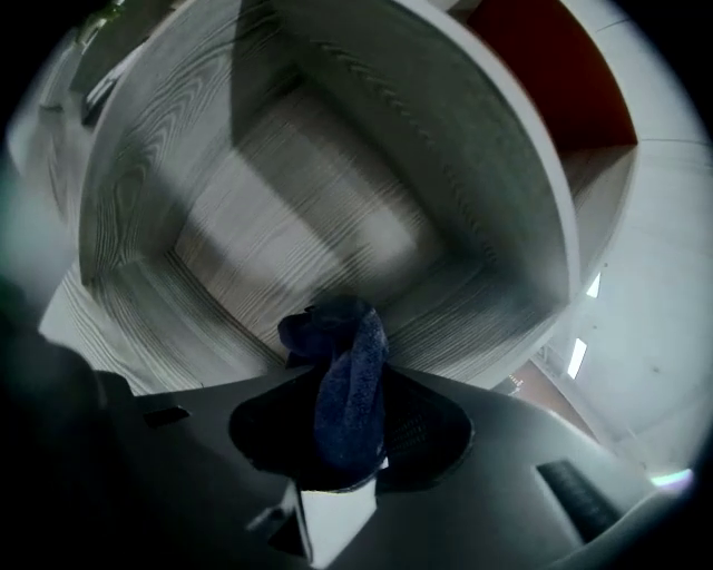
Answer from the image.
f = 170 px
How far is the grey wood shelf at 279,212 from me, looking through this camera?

159 millimetres

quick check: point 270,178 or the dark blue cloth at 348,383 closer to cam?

the dark blue cloth at 348,383

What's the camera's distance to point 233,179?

143 millimetres

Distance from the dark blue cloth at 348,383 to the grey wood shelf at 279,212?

167 millimetres

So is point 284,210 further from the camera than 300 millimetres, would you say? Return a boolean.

false

